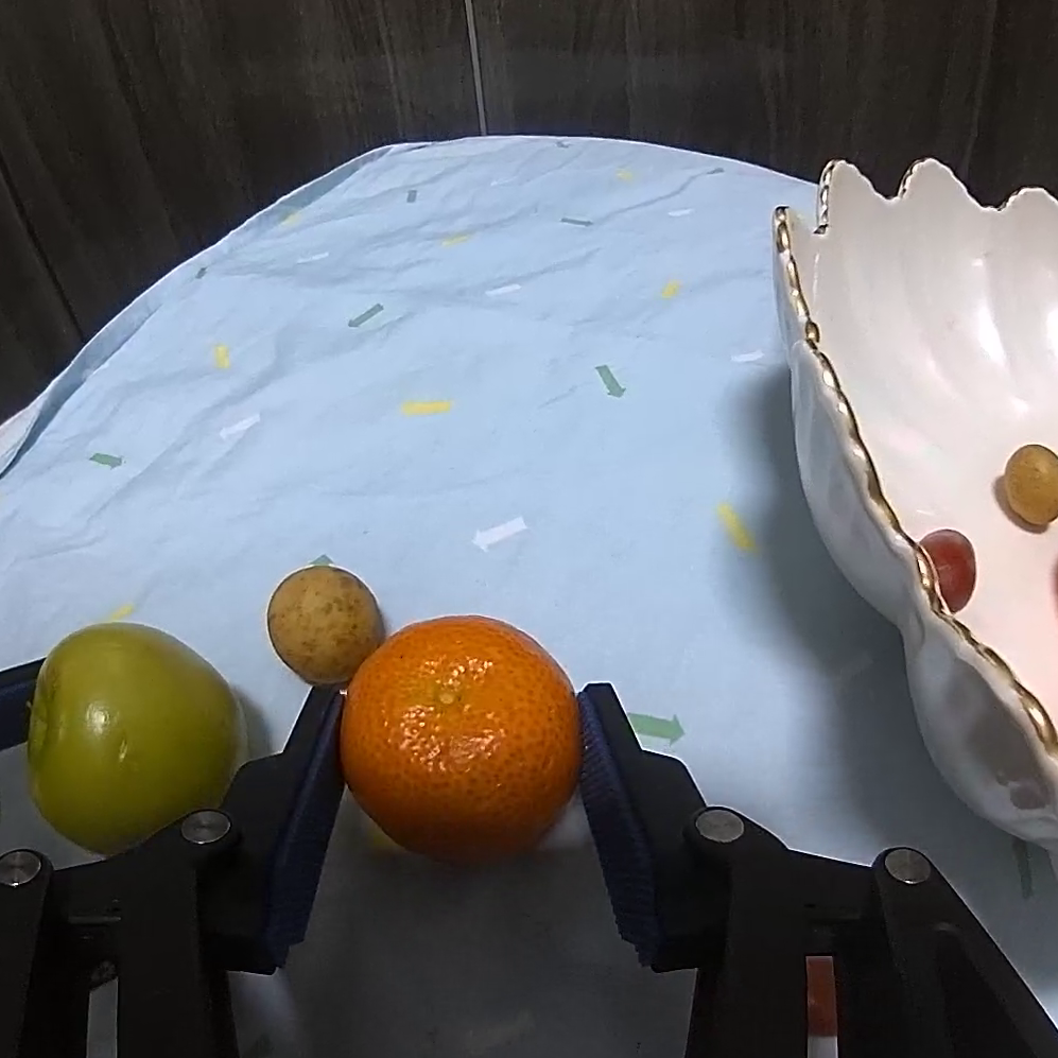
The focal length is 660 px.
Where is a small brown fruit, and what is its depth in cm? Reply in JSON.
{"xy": [325, 622], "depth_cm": 13.7}
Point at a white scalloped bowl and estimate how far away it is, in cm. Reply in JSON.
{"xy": [928, 330], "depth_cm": 18.0}
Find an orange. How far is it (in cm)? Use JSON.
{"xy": [460, 739], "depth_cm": 9.9}
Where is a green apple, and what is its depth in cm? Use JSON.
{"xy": [132, 739], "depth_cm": 10.1}
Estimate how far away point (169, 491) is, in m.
0.193
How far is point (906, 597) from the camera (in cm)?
8.4
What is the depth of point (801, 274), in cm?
12.8
